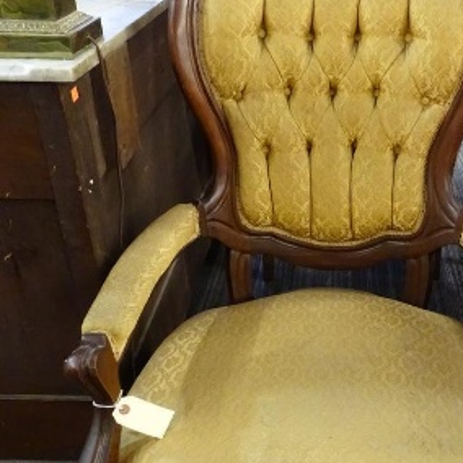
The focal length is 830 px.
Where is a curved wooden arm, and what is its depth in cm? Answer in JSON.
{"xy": [98, 440], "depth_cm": 111.1}
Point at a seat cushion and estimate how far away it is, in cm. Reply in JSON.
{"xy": [325, 432], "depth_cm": 115.7}
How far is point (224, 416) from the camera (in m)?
1.183
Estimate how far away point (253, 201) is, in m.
1.426
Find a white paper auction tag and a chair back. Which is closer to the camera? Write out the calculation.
White paper auction tag: pixel (142, 416), depth ≈ 114.5 cm
Chair back: pixel (335, 64), depth ≈ 135.6 cm
Comparison: 114.5 < 135.6
Closer: white paper auction tag
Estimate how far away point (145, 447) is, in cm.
114.9
